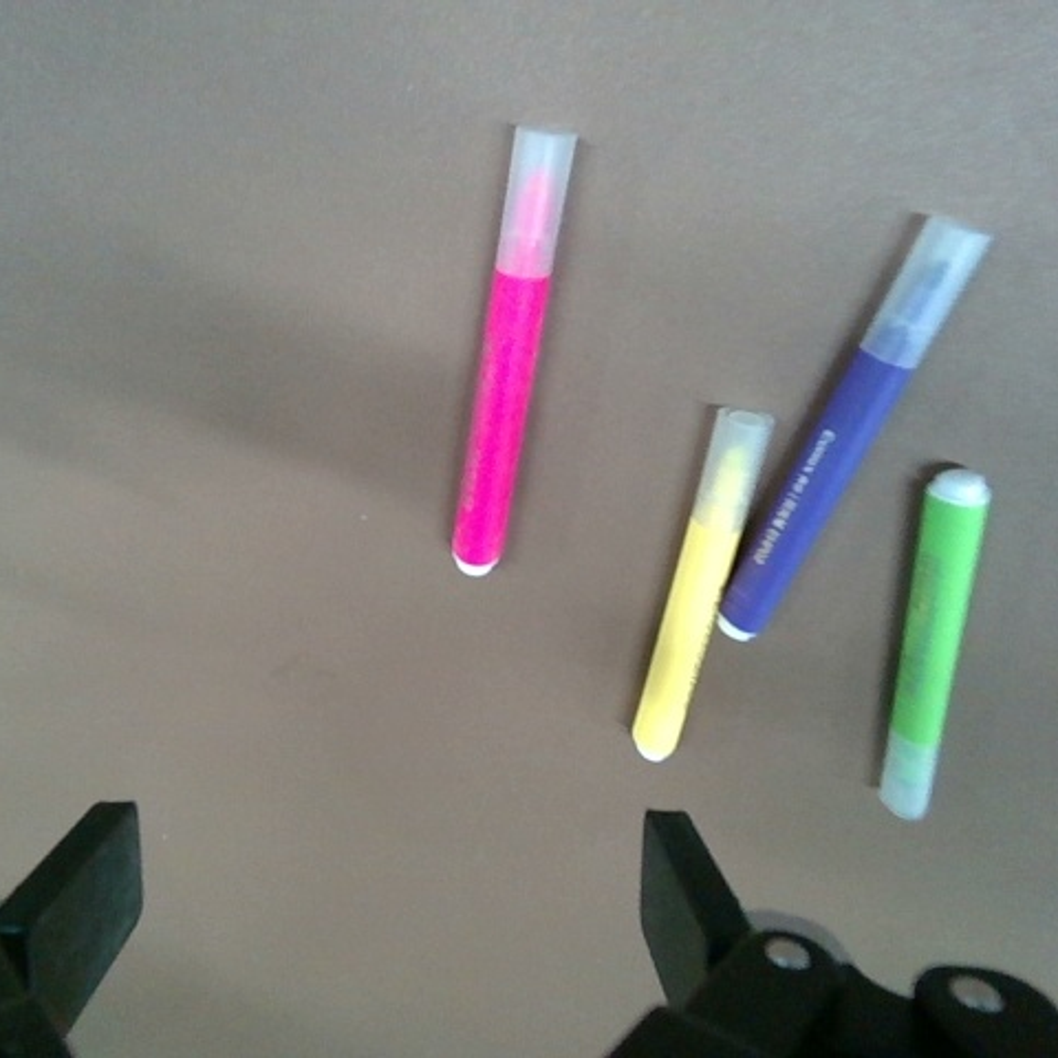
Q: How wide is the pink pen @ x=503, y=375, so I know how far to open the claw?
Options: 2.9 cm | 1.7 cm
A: 1.7 cm
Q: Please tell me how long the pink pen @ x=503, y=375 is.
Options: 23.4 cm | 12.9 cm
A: 12.9 cm
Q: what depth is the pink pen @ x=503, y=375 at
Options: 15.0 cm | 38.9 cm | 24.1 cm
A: 24.1 cm
